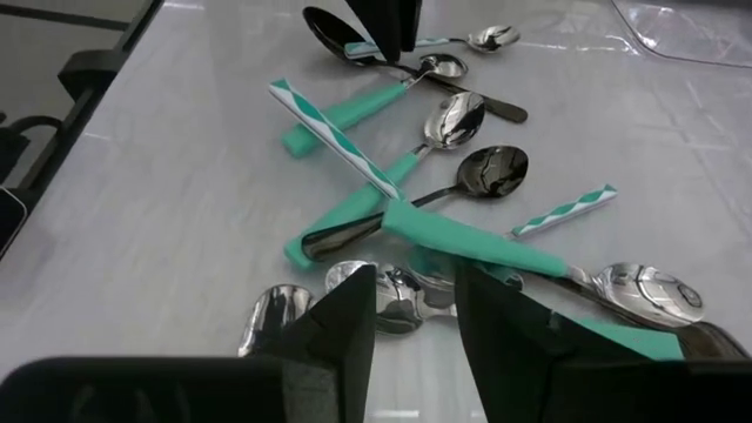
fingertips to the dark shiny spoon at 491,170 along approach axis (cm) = 15.3
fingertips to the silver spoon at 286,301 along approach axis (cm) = 5.7
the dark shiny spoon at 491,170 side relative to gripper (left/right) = right
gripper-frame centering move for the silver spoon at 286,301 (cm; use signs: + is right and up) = [-5.4, -4.6]
